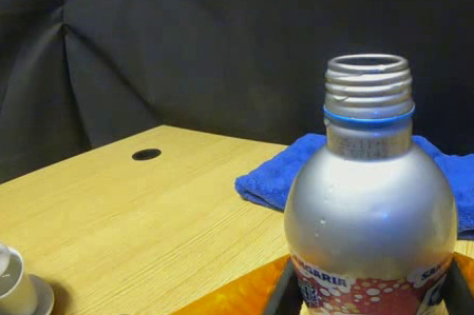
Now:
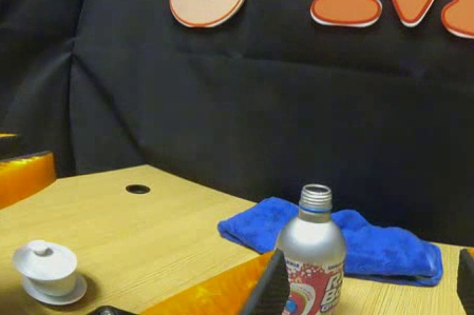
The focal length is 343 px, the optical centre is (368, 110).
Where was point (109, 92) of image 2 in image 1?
[108, 53]
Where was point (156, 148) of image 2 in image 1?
[167, 101]
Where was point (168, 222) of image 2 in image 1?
[174, 191]
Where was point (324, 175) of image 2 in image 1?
hidden
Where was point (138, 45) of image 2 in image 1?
out of view
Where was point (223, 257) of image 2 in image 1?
[238, 235]
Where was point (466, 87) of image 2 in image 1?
out of view
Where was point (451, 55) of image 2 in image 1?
out of view
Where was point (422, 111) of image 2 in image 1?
out of view
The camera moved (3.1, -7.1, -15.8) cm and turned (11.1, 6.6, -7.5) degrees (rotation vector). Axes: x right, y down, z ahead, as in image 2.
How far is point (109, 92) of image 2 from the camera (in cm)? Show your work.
In image 1: (108, 53)
Lens distortion: too large to triangulate
Depth by eye ≈ 78.9 cm
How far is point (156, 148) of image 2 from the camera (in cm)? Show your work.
In image 1: (167, 101)
Lens distortion: too large to triangulate
Depth by eye ≈ 76.3 cm
